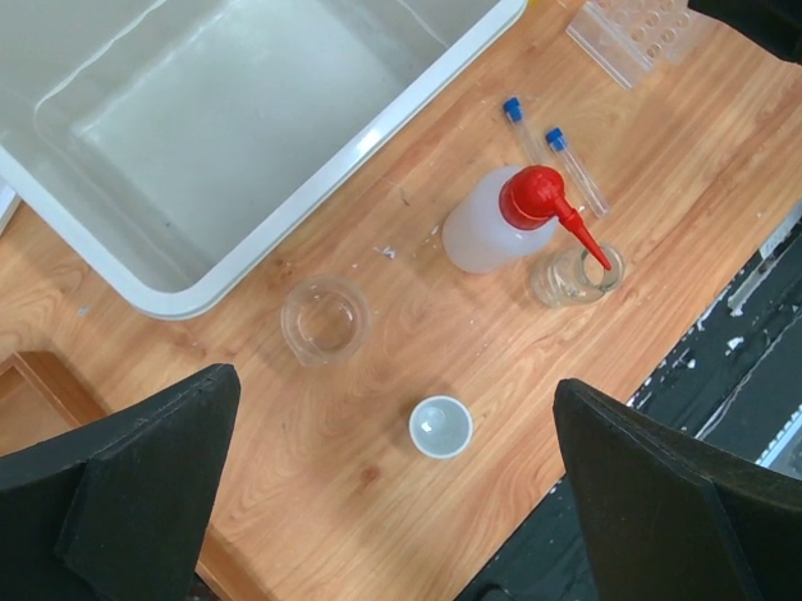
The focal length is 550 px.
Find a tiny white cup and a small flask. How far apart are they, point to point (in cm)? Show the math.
Tiny white cup: at (440, 421), depth ≈ 40.8 cm
Small flask: at (572, 280), depth ≈ 39.8 cm
Difference in the image plane ≈ 14.0 cm
Depth difference = 40.8 − 39.8 = 1.0 cm
Total distance = √(difference in the image plane² + depth difference²) = √(14.0² + 1.0²) = 14.0 cm
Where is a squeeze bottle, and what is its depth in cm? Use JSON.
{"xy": [496, 229], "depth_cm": 33.9}
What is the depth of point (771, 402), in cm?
46.5
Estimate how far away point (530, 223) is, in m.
0.320
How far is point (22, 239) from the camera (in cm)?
40.3
